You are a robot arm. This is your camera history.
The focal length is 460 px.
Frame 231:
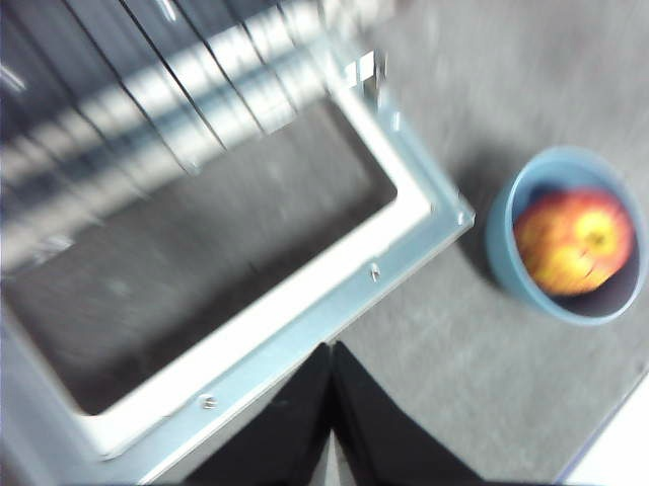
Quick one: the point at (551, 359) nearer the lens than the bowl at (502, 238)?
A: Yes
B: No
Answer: B
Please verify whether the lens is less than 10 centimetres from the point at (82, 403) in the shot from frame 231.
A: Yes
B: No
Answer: B
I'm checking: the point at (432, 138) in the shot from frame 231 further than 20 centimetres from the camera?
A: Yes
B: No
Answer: A
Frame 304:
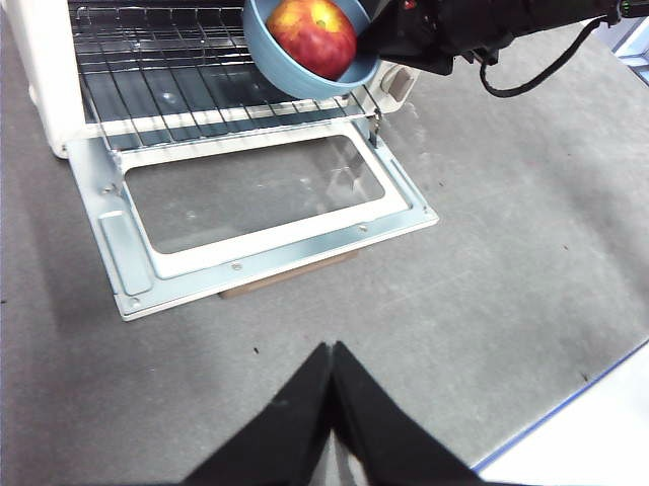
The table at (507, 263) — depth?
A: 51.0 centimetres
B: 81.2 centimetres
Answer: A
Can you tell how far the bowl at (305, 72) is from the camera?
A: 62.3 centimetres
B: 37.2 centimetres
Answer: B
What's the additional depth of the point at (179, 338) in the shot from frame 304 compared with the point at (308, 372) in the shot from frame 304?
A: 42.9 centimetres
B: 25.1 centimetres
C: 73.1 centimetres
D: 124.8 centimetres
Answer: B
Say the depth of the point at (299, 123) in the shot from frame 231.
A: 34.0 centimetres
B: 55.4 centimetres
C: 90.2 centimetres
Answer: A
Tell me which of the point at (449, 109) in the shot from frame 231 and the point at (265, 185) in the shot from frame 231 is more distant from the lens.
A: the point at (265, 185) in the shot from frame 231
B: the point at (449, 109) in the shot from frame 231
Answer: B
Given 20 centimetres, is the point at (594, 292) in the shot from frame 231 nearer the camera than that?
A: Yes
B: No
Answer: B
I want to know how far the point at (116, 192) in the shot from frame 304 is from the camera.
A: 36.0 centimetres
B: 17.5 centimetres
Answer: A
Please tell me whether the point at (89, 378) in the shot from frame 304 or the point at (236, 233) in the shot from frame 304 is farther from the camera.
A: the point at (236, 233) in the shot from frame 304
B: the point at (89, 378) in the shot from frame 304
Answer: A
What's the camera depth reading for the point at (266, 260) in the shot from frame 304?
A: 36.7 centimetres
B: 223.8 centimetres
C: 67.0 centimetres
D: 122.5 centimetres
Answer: A
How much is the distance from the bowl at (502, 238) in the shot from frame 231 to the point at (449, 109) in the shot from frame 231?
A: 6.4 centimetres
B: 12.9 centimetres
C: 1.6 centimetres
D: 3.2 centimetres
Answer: B
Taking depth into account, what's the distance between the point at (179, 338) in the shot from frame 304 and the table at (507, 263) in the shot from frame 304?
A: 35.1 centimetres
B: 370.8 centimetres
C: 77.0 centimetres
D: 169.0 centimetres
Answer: A
